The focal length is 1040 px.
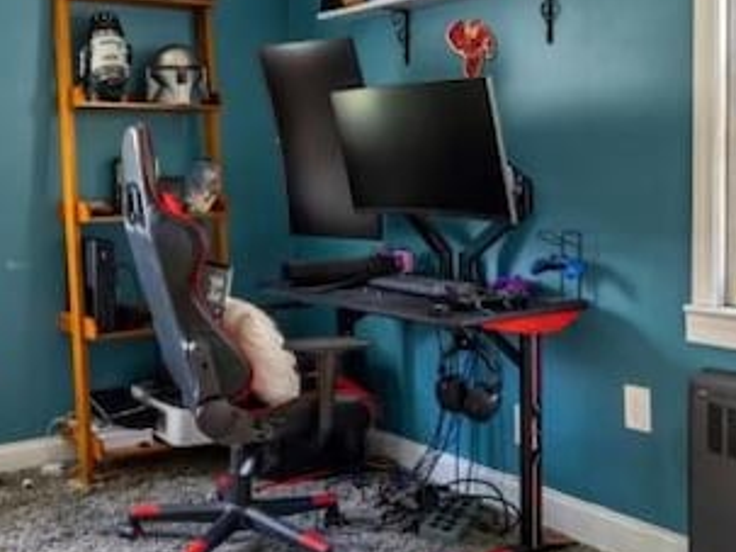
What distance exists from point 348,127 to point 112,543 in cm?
145

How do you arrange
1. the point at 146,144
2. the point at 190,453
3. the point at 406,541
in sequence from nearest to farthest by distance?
the point at 146,144
the point at 406,541
the point at 190,453

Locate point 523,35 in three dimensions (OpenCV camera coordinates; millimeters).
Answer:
(470, -740, 3250)

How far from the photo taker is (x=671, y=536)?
299 centimetres

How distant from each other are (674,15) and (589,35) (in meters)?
0.27

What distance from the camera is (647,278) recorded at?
9.85 ft

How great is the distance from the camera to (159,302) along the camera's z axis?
2.74m

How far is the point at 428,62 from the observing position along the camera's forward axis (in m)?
3.57

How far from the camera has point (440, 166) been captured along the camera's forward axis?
306cm

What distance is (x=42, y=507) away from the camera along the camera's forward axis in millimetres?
3217

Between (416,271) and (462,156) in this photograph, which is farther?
(416,271)

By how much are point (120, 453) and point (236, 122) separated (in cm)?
134

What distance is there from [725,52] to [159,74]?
1.87 m

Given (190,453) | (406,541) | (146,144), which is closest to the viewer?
(146,144)

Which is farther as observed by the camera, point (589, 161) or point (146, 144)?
point (589, 161)

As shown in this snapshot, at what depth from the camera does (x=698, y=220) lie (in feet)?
9.37

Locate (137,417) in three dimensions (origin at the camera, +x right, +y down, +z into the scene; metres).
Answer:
(-0.77, 0.47, 3.45)

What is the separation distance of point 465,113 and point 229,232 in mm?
1396

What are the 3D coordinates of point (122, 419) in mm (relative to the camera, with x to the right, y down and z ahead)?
(-822, 482, 3450)

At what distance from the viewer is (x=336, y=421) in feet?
10.7

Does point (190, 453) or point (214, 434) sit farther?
point (190, 453)

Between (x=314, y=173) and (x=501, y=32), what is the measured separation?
821 mm

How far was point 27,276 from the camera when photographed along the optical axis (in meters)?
3.54
